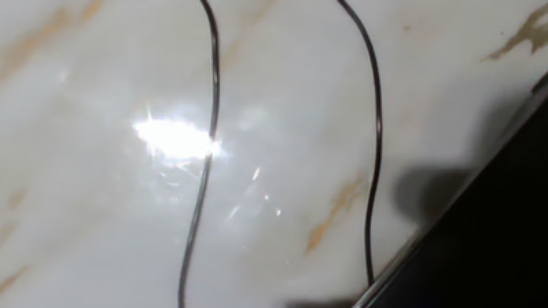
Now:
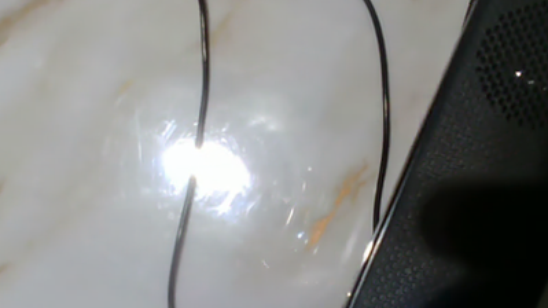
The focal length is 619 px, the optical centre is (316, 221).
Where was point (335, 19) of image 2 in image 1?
[334, 46]
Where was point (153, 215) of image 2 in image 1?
[165, 221]
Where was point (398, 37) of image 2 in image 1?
[390, 64]
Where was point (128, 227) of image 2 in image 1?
[142, 233]
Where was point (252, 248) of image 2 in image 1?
[255, 252]
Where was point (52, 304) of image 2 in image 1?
[71, 303]
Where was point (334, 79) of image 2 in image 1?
[332, 100]
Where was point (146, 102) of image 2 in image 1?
[159, 118]
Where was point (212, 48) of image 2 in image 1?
[222, 71]
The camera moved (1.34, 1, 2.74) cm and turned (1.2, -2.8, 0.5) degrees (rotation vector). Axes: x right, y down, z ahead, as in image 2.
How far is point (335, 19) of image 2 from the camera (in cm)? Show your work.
Same point in image 1: (334, 46)
Lens distortion: small
Without the rotation = (334, 46) rotated by (-1.2, 2.8, -0.5) degrees = (363, 59)
Disparity in y = 59 − 19 = 40 px
Pixels from centre = 59 − 221 = -162 px
Depth = (focal length × move down − pixels from centre × move ahead) ÷ disparity = (619 × 1 − (-162) × 2.74) ÷ 40 = (619 − (-443.88)) ÷ 40 = 1062.88 ÷ 40 = 26.6 cm
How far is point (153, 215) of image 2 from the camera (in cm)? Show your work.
Same point in image 1: (165, 221)
Lens distortion: small
Without the rotation = (165, 221) rotated by (-1.2, 2.8, -0.5) degrees = (197, 235)
Disparity in x = 197 − 153 = 44 px
Pixels from centre = 197 − 316 = -119 px
Depth = (focal length × move right − pixels from centre × move ahead) ÷ disparity = (619 × 1.34 − (-119) × 2.74) ÷ 44 = (829.46 − (-326.06)) ÷ 44 = 1155.52 ÷ 44 = 26.3 cm
